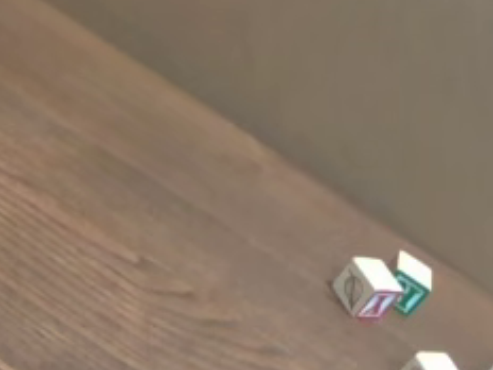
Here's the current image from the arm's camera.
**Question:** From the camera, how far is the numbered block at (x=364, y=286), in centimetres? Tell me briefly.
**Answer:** Approximately 47.1 cm.

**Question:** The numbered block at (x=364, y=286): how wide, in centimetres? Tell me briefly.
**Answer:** I'd say 3.9 cm.

